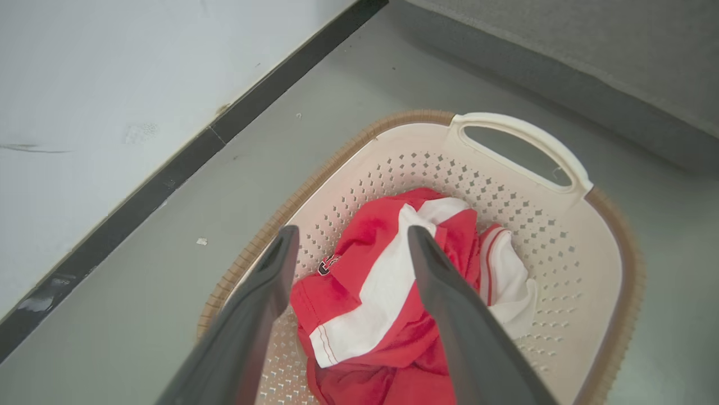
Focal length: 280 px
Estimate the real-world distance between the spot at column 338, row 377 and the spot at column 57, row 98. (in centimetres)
Approx. 41.5 centimetres
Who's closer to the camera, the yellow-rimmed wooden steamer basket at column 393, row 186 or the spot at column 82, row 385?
I can't spot any yellow-rimmed wooden steamer basket.
